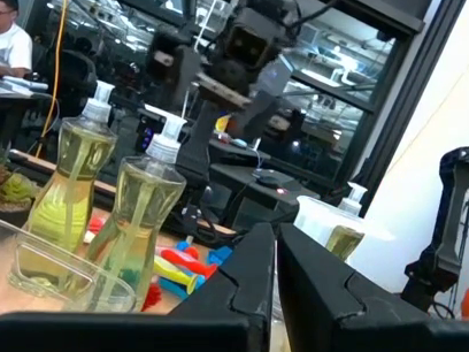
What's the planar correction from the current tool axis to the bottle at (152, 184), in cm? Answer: It's 9.1 cm left and 8.4 cm down.
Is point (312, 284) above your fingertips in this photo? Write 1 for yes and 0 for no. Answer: 0.
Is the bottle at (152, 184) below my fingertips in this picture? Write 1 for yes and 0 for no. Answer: 0.
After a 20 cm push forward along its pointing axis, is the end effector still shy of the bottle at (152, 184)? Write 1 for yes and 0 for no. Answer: 1
